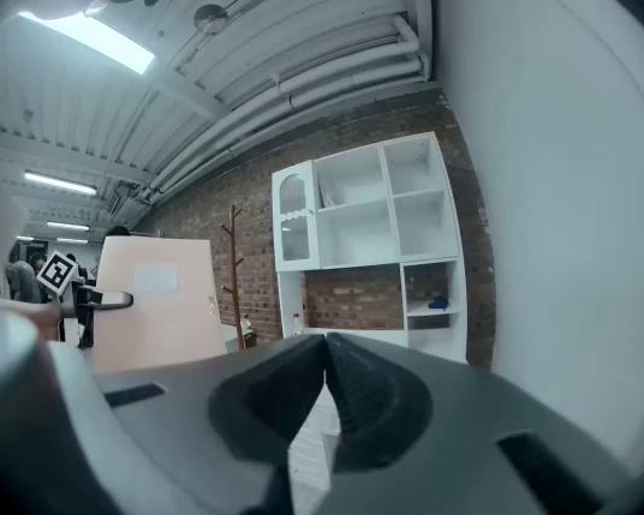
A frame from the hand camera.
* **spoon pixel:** not visible
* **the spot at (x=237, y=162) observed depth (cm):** 172.8
